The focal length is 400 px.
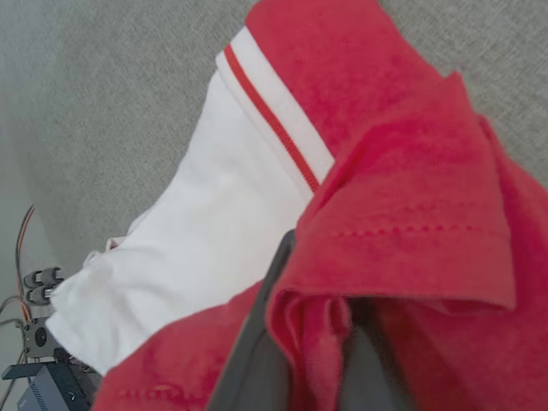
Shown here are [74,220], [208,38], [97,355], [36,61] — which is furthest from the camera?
[36,61]

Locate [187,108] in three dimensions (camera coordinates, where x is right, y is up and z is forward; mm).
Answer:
(-40, 44, 183)

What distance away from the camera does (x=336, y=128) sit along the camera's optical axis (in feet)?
0.39

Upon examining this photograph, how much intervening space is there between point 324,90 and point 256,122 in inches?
1.01

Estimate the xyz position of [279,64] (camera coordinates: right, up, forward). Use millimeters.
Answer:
(2, 45, 126)

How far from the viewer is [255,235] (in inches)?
5.50

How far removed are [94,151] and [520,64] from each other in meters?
0.21

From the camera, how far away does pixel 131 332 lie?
147mm

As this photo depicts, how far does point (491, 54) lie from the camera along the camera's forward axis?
11.8 cm

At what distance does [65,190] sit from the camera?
23.8 cm

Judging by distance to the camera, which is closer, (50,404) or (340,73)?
(340,73)

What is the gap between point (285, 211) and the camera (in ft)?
0.44

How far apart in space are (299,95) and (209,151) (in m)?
0.04

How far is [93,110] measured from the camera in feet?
0.74

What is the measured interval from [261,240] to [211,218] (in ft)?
0.08

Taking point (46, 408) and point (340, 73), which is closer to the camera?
point (340, 73)

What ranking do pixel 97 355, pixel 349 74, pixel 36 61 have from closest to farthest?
pixel 349 74 → pixel 97 355 → pixel 36 61

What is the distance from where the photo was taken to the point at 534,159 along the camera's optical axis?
0.11m

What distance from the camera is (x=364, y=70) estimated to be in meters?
0.12

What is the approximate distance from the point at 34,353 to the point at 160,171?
0.47m

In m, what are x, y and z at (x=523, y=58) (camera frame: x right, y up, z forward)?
(0.076, 0.045, 0.114)

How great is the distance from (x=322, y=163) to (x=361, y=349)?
0.07 m

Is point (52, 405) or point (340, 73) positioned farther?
point (52, 405)
